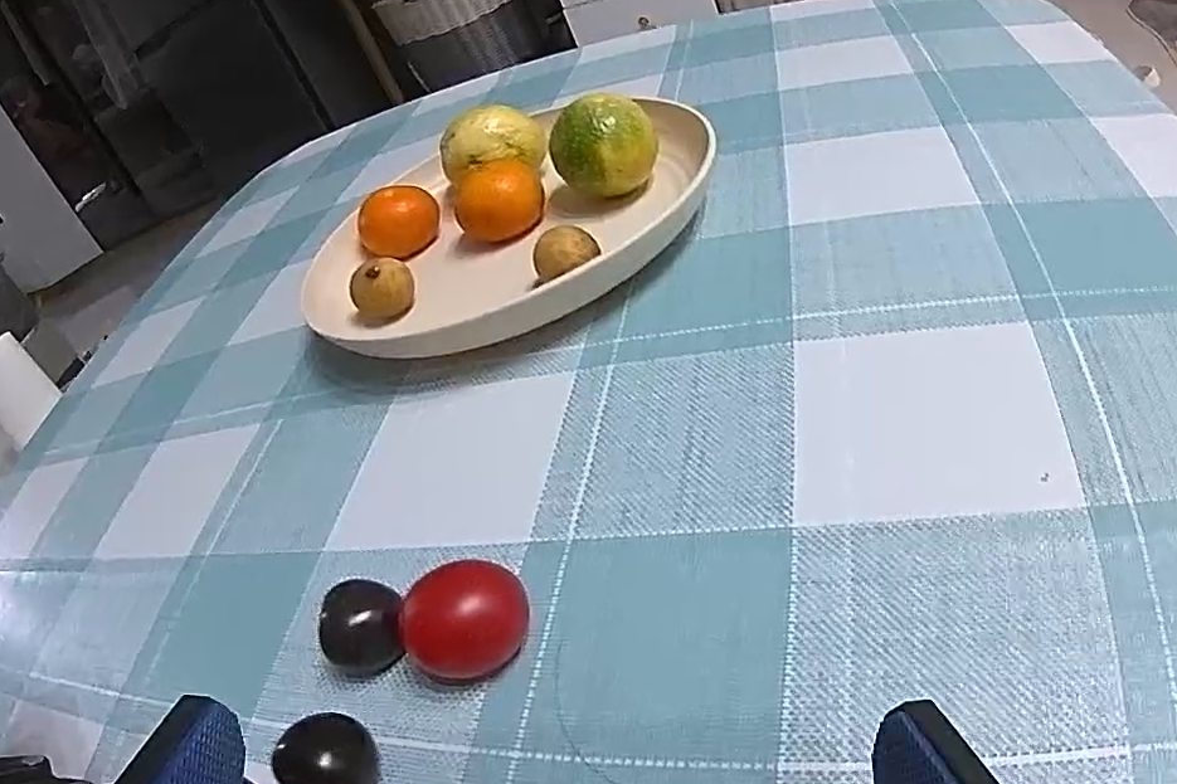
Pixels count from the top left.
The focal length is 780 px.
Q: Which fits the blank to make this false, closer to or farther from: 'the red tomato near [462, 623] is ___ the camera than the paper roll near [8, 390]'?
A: farther from
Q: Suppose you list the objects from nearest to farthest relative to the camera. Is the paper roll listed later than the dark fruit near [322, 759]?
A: yes
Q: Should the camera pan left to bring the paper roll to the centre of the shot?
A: yes
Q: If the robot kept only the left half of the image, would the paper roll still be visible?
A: yes
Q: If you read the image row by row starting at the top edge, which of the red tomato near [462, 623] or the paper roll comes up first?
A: the paper roll
